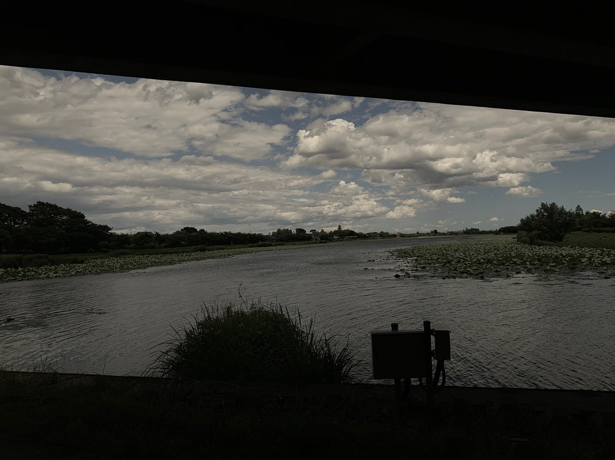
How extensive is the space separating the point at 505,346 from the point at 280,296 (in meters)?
11.4

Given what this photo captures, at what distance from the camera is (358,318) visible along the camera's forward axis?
1309 cm

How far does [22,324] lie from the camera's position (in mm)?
14047

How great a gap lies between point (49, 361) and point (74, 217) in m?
69.7

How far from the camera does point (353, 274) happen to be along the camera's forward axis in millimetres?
27812

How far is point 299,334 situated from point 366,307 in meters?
7.20

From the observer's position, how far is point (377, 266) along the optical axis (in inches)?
1326

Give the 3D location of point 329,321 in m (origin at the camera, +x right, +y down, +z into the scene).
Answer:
(0.75, 3.06, 12.73)

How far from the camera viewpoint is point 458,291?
18109 millimetres

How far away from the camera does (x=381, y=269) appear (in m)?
30.5

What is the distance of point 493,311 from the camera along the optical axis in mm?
13297

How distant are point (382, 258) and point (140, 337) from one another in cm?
3733

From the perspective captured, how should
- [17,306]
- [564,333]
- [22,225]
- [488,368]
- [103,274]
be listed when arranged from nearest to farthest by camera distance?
[488,368], [564,333], [17,306], [103,274], [22,225]

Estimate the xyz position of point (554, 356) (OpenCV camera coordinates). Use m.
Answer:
(5.50, 2.81, 8.54)

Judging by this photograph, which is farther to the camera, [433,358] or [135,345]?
[135,345]

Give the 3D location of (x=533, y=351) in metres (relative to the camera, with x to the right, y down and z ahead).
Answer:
(5.25, 2.83, 8.91)

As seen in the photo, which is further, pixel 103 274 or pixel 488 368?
pixel 103 274

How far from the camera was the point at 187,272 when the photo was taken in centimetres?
3506

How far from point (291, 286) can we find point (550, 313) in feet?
45.3

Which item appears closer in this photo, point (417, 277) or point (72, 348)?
point (72, 348)

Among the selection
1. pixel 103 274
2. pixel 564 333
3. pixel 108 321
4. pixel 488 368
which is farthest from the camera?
pixel 103 274

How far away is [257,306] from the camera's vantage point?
13.0 metres

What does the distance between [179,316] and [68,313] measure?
206 inches
